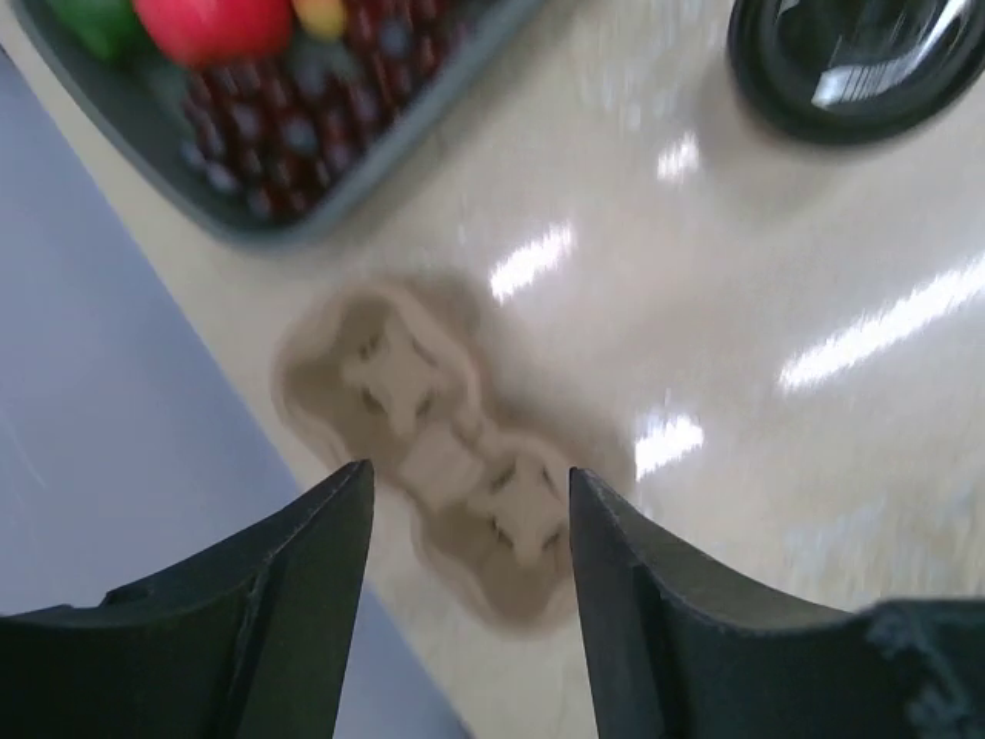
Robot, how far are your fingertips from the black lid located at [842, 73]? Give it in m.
0.188 metres
